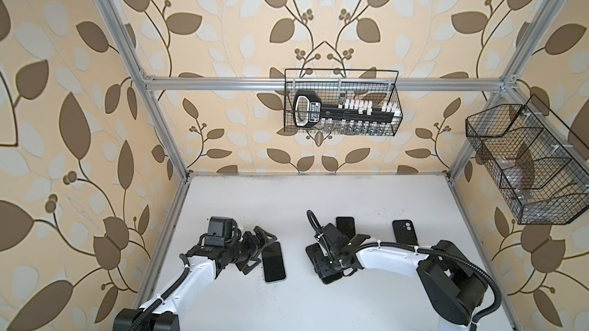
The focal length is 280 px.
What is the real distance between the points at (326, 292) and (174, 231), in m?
0.60
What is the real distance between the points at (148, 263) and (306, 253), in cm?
57.3
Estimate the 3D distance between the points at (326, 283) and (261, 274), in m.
0.22
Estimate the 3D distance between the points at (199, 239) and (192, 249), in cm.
5.2
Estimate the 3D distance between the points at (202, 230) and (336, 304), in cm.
47.0
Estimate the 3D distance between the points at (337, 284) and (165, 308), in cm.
58.0
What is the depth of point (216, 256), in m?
0.62
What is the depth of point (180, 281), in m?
0.51
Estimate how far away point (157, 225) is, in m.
1.07
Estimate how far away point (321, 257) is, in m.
0.85
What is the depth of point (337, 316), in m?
0.86
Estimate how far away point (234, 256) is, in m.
0.73
